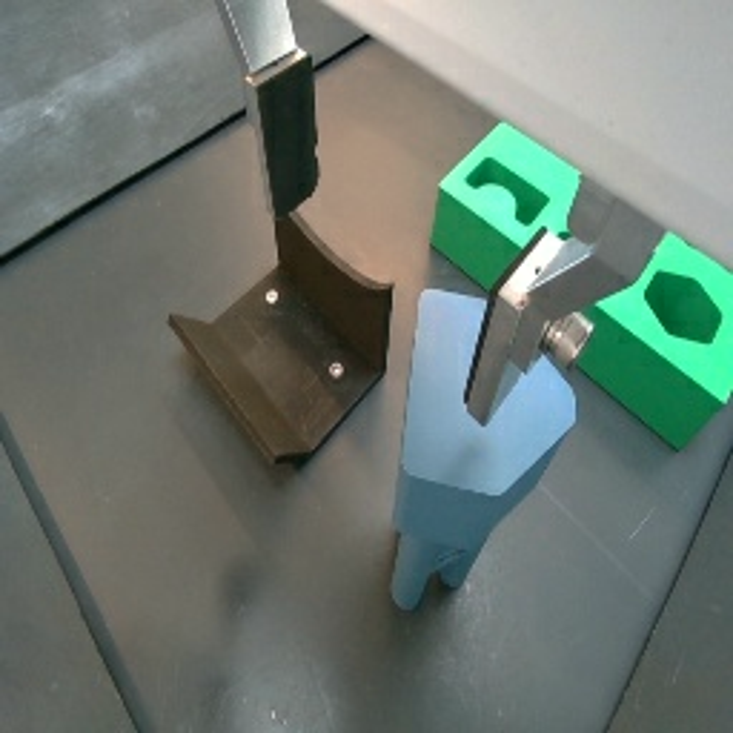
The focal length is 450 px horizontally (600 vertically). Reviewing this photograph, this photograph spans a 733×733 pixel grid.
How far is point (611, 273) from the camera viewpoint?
3.40 inches

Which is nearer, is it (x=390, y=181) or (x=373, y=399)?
(x=373, y=399)

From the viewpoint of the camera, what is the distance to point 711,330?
0.319 metres

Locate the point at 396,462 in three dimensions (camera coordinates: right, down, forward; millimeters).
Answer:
(27, 50, 312)

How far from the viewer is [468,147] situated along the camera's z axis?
47.3 cm

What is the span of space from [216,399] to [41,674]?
156mm

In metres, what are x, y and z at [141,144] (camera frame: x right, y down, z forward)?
(-0.214, -0.164, 0.438)

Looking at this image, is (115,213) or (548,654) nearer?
(548,654)

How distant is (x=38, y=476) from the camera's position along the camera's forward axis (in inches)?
11.89

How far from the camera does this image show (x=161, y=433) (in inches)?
12.53

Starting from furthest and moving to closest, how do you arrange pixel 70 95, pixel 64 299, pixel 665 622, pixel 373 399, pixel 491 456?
pixel 70 95 → pixel 64 299 → pixel 373 399 → pixel 665 622 → pixel 491 456

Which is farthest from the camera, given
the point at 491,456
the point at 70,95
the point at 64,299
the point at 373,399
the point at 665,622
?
the point at 70,95

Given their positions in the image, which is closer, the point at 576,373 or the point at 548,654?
the point at 548,654

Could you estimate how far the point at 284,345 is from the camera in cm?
34.5

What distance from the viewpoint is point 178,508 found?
0.966 ft

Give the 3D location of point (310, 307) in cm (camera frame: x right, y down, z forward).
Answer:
(-3.8, -3.5, 36.1)

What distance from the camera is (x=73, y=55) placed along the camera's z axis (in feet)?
1.339

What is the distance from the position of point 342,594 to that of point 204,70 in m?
0.418

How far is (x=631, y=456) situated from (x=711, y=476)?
5.4 cm

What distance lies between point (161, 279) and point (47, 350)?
96 mm

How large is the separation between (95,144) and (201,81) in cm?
11.7

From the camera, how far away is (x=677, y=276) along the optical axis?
32.9 centimetres

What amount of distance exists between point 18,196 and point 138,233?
10.2 centimetres
